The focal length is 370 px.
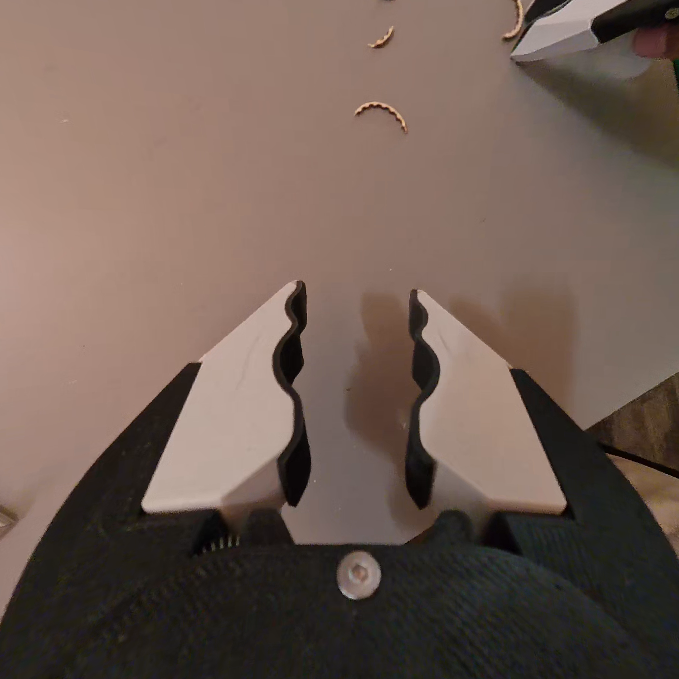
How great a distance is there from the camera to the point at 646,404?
1292 mm

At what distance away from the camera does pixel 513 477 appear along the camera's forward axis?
66 millimetres

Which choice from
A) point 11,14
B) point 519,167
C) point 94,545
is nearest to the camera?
point 94,545

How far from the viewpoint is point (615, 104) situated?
257mm

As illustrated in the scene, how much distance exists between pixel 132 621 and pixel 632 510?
3.02 inches

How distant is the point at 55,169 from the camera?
6.75 inches

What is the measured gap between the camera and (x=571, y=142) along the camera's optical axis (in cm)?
24.8

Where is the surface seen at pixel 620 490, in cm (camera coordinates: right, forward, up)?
(5.1, 6.3, -2.7)

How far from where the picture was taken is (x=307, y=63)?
0.196 metres

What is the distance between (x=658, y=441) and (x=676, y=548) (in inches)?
60.12

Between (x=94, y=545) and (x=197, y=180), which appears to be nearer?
(x=94, y=545)

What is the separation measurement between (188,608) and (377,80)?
9.76 inches

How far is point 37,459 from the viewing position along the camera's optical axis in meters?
0.180

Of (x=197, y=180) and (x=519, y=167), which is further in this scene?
(x=519, y=167)

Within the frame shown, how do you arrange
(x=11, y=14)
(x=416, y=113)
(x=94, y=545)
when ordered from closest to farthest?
(x=94, y=545) → (x=11, y=14) → (x=416, y=113)

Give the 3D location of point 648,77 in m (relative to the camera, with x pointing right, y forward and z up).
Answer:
(0.246, 0.264, 0.208)

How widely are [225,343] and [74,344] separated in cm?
11.8

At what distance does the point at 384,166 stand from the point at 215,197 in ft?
0.321

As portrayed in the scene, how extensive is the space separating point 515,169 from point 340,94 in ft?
0.417

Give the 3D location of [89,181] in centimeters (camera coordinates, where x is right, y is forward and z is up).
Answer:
(-11.4, 17.5, 7.4)

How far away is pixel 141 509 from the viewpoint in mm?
66

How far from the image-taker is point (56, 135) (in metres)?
0.170

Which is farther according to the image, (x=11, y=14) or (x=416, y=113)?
(x=416, y=113)
